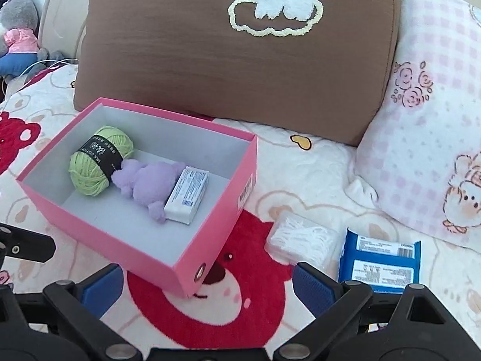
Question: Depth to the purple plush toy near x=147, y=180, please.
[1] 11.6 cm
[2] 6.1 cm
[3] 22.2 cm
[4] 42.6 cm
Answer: 4

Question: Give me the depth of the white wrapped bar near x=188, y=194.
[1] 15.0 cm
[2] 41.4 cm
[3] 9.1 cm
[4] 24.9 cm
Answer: 2

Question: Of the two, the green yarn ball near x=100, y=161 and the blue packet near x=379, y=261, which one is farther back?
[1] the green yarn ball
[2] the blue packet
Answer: 1

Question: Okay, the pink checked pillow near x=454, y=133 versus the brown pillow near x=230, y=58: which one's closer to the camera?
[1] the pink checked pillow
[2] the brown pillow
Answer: 1

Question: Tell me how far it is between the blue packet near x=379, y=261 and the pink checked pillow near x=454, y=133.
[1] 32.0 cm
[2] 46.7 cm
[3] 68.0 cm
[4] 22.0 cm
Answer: 4

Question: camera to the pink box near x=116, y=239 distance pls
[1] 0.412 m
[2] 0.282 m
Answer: 2

